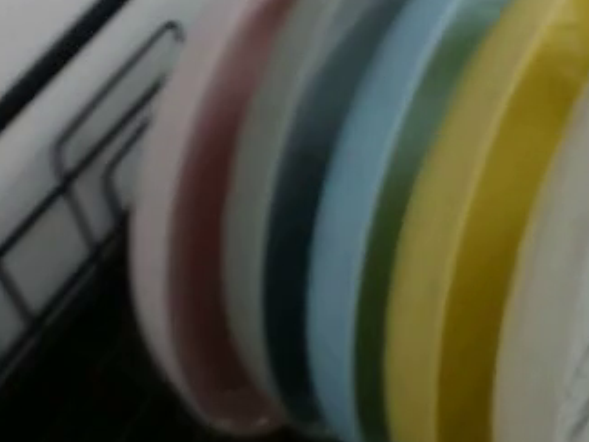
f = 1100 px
**depth from camera for the surface at (x=146, y=391)
(Unit: m) No need to be exact.**
Estimated at 0.48 m.

**From where the camera stands, is the surface at (x=411, y=171) or the surface at (x=40, y=115) closer?**
That would be the surface at (x=411, y=171).

**Depth reading at the surface at (x=100, y=17)? (Unit: m) No need to be exact.**
The depth is 0.47 m.

**Find the real distance, not the image one, between the surface at (x=100, y=17) and the surface at (x=411, y=171). (Unit: m) No need to be exact.**
0.20 m

**Looking at this photo, what's the depth of the surface at (x=62, y=126)? (Unit: m) No need to be exact.**
The camera is 0.48 m from the surface at (x=62, y=126).

**What is the distance between the surface at (x=146, y=391) and the surface at (x=102, y=362), measured point to point? (Unit: m) No need to be exact.**
Somewhere around 0.03 m.

**What distance is the surface at (x=115, y=288) from the camera at? (Unit: m) No need to be exact.**
It's roughly 0.53 m from the lens.

